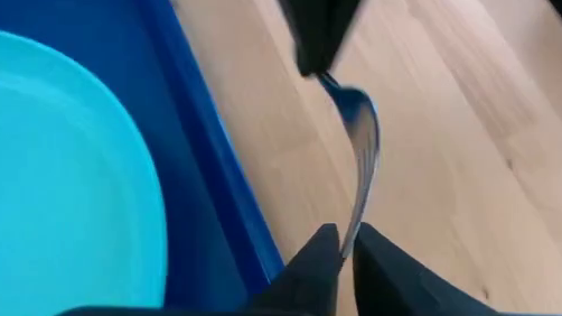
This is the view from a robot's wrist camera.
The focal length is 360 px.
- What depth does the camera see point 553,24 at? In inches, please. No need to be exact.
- 9 in from the camera.
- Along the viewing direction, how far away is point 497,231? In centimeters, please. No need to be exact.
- Depth: 19 cm.
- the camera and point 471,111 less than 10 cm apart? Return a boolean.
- false
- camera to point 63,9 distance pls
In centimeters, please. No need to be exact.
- About 26 cm.
